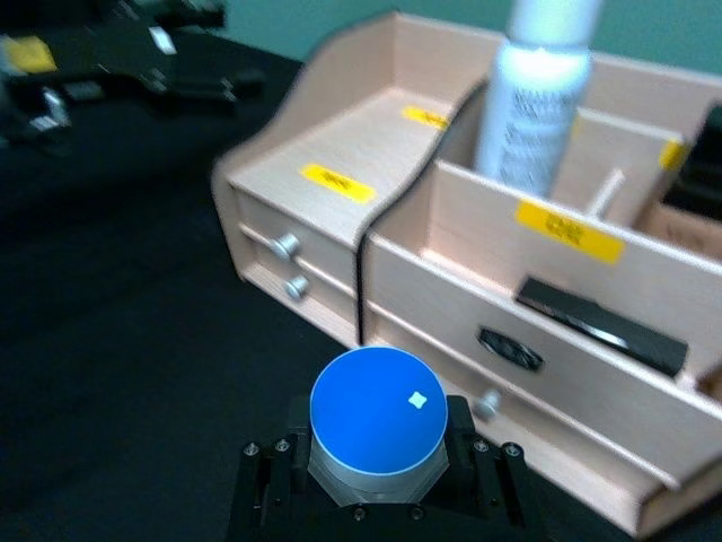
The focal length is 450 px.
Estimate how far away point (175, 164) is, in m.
0.441
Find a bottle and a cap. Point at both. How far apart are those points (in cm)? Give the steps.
Bottle: pixel (543, 64), depth ≈ 18.8 cm
Cap: pixel (553, 23), depth ≈ 17.8 cm
Gap in the image plane ≈ 1.3 cm
Depth gap = 18.8 - 17.8 = 1.0 cm
Total distance = sqrt(gap in the image plane^2 + depth gap^2) = sqrt(1.3^2 + 1.0^2) = 1.6 cm
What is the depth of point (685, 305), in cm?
19.1
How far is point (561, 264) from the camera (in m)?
0.220
